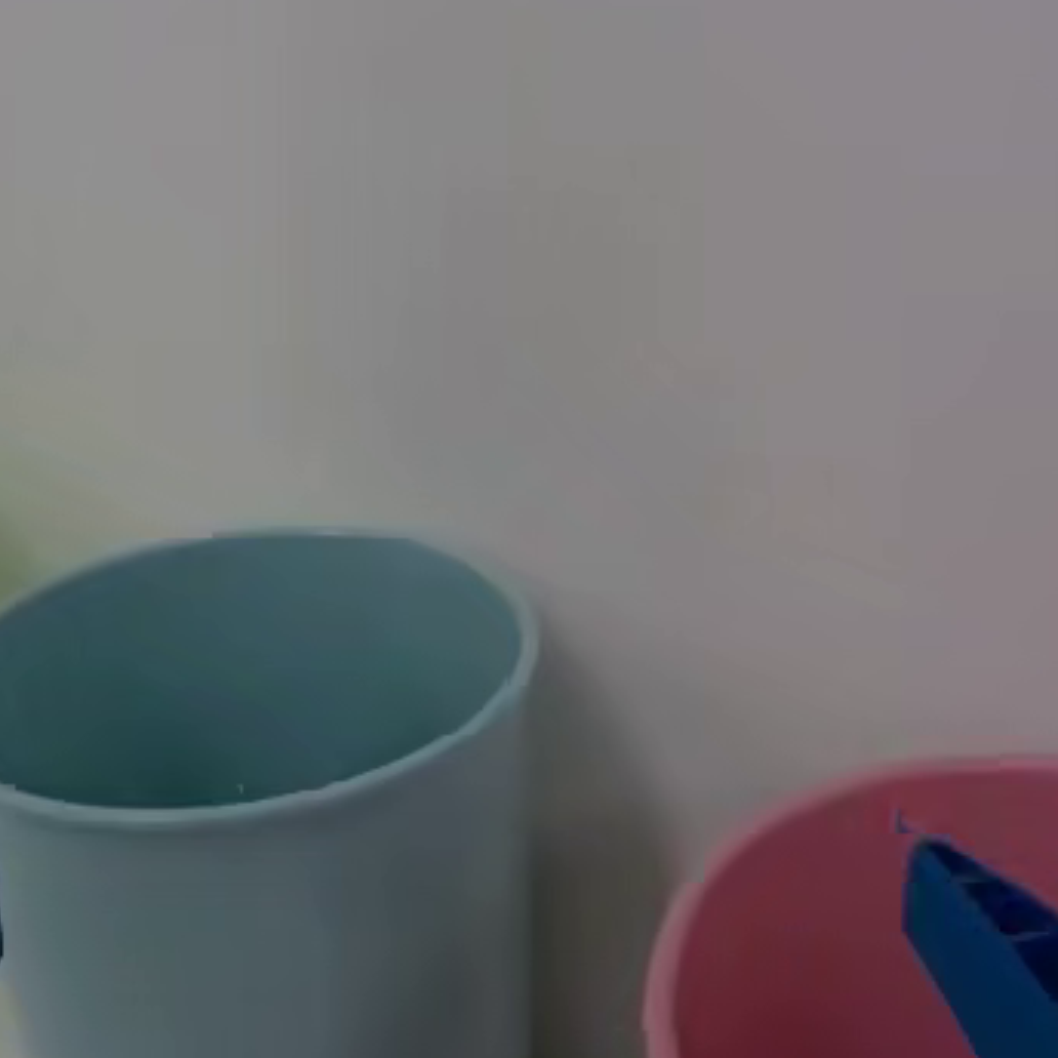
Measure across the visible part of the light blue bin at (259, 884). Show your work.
Real size ~ 14.0 cm
Edge pixels: (29, 1053), (526, 901)
Size in the image = sqrt((526 - 29)**2 + (1053 - 901)**2) = 520 px
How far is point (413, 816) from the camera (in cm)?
27.9
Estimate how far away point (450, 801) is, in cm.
28.6
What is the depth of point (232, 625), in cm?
40.4
